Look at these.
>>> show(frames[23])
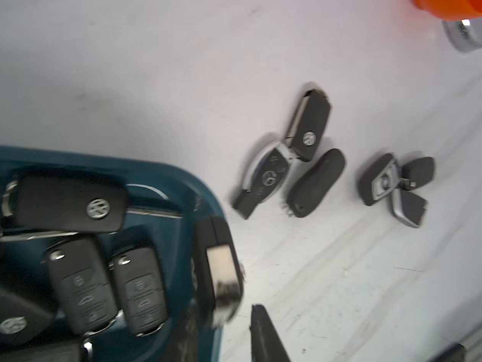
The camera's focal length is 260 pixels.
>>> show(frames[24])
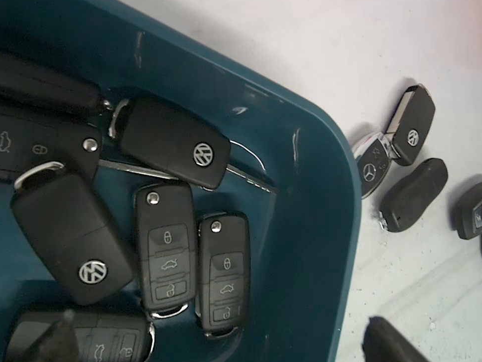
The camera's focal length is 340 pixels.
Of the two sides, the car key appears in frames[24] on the left.
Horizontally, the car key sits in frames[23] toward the left.
